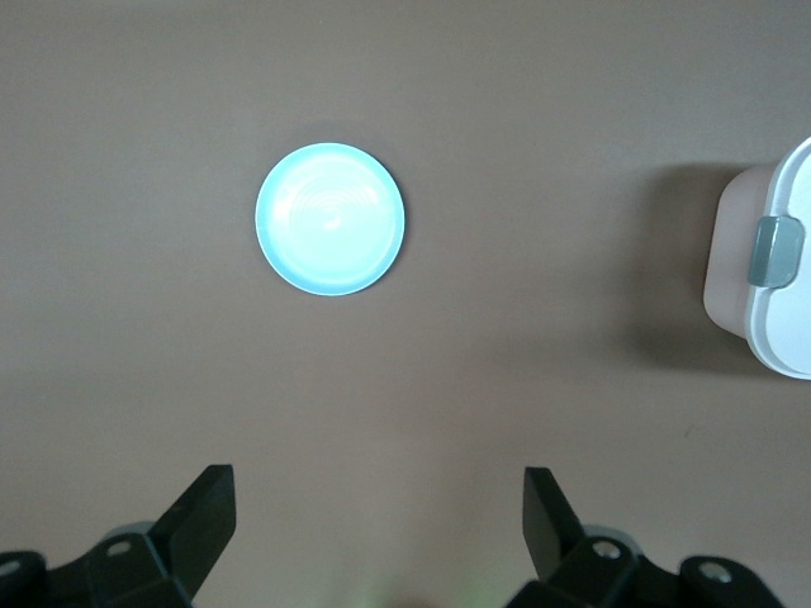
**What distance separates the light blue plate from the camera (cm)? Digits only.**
61.0

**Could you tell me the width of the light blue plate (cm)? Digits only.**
18.3

